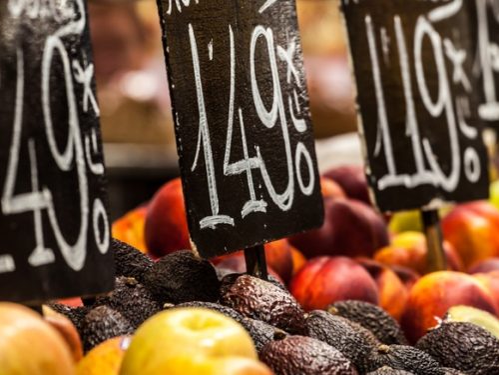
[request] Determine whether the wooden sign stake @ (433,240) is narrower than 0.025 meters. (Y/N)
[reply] Y
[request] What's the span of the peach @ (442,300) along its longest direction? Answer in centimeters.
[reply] 7.2 centimeters
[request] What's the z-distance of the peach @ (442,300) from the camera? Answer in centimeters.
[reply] 123.7 centimeters
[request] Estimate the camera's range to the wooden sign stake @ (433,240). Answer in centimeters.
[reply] 137.5 centimeters
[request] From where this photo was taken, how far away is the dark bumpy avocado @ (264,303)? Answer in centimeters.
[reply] 110.8 centimeters
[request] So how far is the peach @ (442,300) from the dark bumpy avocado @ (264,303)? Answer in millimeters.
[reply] 190 millimeters
